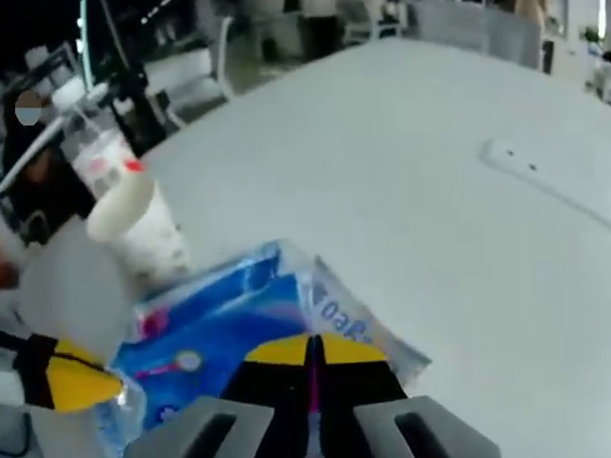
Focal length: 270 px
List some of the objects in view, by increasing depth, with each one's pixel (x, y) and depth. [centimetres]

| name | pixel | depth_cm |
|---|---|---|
| white paper cup | [100, 165] | 16.6 |
| white paper cup | [121, 191] | 17.8 |
| white chair | [211, 82] | 146.9 |

